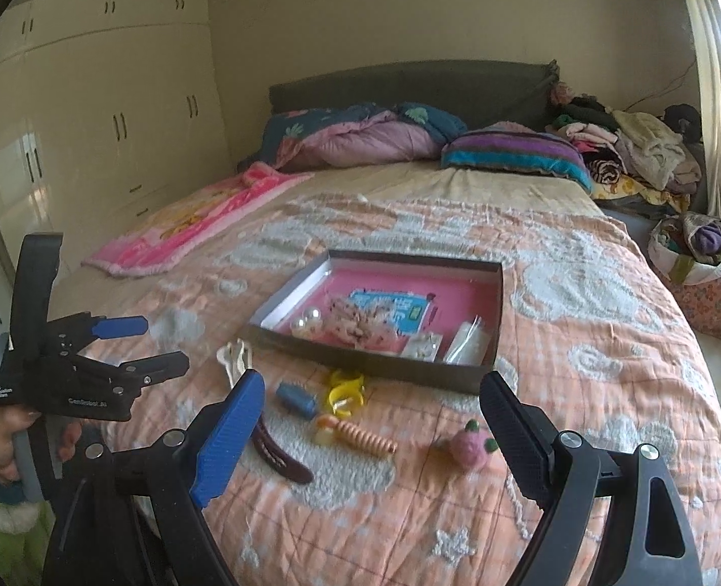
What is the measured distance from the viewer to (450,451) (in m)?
0.25

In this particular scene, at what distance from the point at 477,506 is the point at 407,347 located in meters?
0.20

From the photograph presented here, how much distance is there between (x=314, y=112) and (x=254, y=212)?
0.82m

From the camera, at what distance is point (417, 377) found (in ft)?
1.01

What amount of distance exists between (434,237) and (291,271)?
29.8 centimetres

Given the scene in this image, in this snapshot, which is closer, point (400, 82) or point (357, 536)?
point (357, 536)

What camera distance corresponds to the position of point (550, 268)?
1.562 feet

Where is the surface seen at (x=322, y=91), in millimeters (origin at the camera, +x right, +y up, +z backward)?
(-310, 1540, -2003)

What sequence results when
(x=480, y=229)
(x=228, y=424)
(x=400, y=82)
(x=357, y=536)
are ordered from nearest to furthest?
(x=228, y=424)
(x=357, y=536)
(x=480, y=229)
(x=400, y=82)

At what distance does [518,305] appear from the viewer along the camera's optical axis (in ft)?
1.31

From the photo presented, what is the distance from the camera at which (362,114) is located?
1.36 metres

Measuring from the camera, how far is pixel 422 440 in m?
0.26

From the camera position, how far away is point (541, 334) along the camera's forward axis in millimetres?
345

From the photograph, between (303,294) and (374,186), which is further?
(374,186)

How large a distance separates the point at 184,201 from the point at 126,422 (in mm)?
1398

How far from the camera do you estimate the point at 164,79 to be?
178.7 centimetres

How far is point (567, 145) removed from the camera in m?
0.98

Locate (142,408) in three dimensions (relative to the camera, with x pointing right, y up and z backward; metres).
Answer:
(-0.295, -0.154, -0.321)

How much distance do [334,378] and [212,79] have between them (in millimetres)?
3254

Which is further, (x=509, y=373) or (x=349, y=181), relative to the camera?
(x=349, y=181)

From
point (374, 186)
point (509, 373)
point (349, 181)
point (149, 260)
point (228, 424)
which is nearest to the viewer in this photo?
point (228, 424)

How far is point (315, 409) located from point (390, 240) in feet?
1.32

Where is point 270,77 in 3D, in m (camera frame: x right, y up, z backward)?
(-0.812, 1.897, -2.173)
